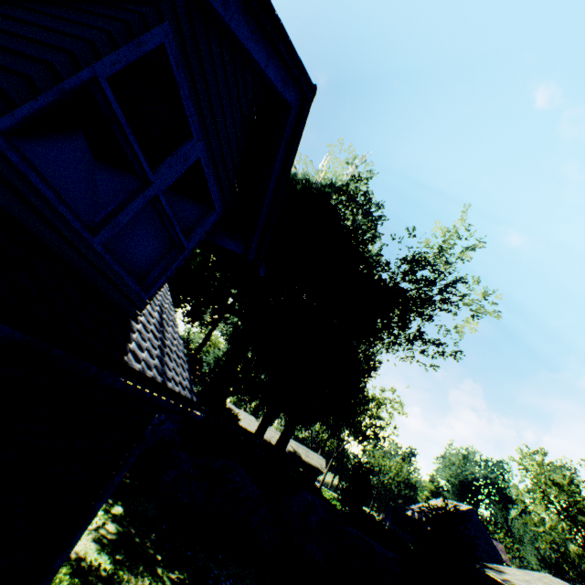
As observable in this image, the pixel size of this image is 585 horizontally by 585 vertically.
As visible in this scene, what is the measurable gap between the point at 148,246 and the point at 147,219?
0.45m

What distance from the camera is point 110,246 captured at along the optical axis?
3609mm

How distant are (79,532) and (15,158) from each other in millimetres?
3978

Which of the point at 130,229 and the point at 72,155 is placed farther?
the point at 72,155

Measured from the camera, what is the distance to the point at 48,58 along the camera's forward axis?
66.0 inches

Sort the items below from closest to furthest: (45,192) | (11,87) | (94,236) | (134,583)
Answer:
(11,87) < (45,192) < (94,236) < (134,583)

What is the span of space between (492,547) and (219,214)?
65639 mm

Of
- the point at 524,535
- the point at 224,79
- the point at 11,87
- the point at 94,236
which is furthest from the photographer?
the point at 524,535

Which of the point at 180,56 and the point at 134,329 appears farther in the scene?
the point at 134,329

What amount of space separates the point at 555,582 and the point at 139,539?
34311 millimetres

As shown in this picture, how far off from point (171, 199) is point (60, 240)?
209cm

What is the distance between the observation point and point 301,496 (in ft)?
48.4

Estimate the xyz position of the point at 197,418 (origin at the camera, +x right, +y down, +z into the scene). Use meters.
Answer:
(-1.42, 1.88, 4.38)

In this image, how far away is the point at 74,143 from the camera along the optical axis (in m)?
6.69

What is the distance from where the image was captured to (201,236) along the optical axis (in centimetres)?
364

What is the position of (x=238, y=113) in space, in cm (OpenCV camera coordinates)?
(-62, -203, 332)

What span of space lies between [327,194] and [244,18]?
965 inches

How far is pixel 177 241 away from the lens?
11.0 feet

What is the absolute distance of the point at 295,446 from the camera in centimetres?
5112

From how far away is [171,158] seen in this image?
2.73 meters

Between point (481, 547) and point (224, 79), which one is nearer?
point (224, 79)

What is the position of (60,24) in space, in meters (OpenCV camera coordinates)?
(-1.50, -1.74, 1.90)

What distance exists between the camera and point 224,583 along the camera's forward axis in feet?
26.1
